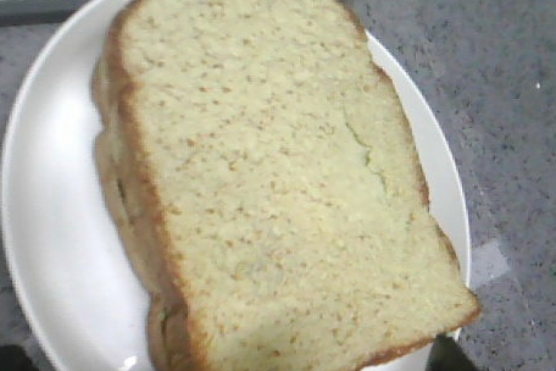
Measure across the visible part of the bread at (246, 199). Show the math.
True size ≈ 11.0 cm
Endpoints: (126, 247), (411, 135)
Size in the image = sqrt((411 - 126)^2 + (247 - 135)^2) = 306 px
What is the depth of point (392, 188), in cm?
20.6
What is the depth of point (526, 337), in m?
0.284
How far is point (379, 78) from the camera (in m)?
0.217
